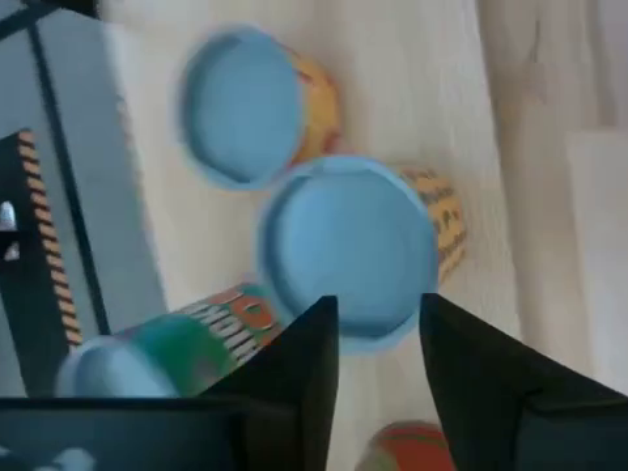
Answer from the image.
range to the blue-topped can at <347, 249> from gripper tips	3.9 centimeters
